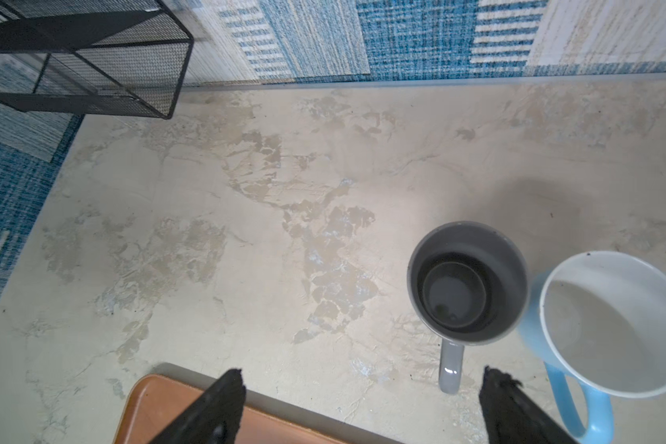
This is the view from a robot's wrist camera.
Query: Which direction, left or right, is a sideways-moving arm going if it passes over the handle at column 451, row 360 before the light blue mug?
Result: right
Query: If I crop the image to keep only what lies left of the gripper, will the handle still be in the crop?
Result: no
